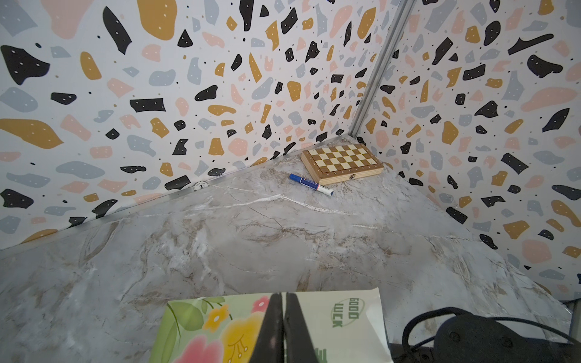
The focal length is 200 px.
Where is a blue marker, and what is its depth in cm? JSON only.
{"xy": [299, 179], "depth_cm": 57.6}
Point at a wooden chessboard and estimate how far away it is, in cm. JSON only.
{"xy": [336, 164], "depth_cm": 61.7}
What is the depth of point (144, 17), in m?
0.297
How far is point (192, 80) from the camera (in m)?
0.388
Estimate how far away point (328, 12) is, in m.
0.461
